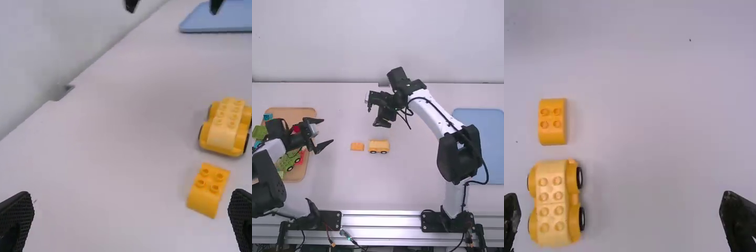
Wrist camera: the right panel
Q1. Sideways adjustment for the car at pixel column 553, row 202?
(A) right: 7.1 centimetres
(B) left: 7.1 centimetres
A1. B

